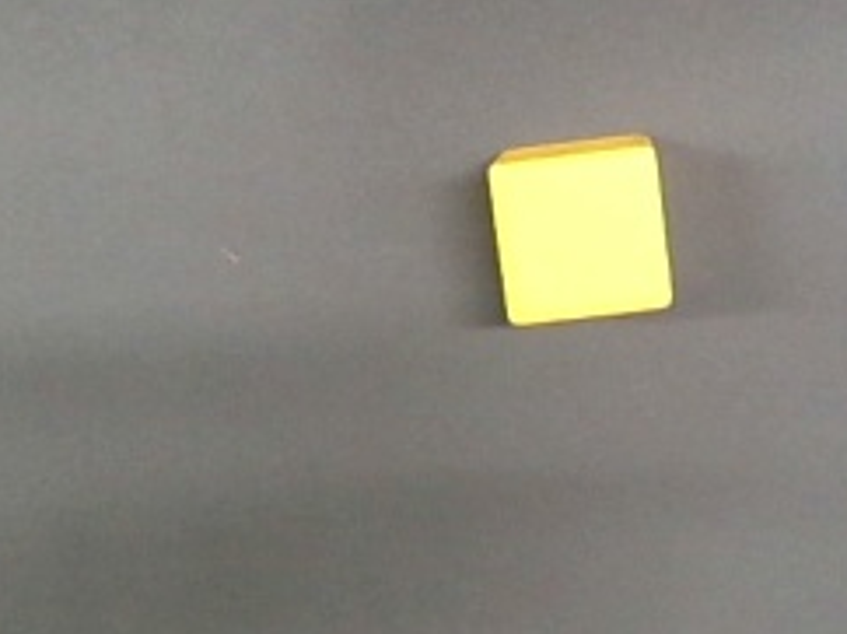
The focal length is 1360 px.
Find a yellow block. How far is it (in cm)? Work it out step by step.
Location: (579, 222)
Edges: (570, 145), (590, 315)
Apparent span = √((590 - 570)² + (315 - 145)²) = 171 px
Actual span ≈ 5.1 cm
Depth = focal length × actual span / apparent span = 1360 × 5.1 / 171 = 40.6 cm
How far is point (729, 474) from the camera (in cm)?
46.6
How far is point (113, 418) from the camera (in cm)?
47.2
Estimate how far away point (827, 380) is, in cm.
45.9
